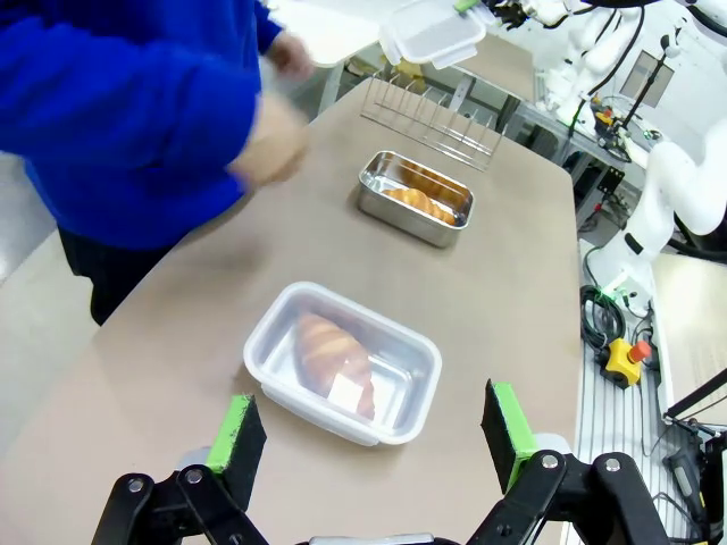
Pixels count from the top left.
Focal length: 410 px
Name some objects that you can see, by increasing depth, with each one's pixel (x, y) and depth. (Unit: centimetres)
- clear plastic container: [341, 366]; 44.5 cm
- croissant: [325, 351]; 44.8 cm
- clear plastic container: [434, 32]; 54.0 cm
- croissant: [415, 198]; 64.8 cm
- metal wire rack: [425, 117]; 94.1 cm

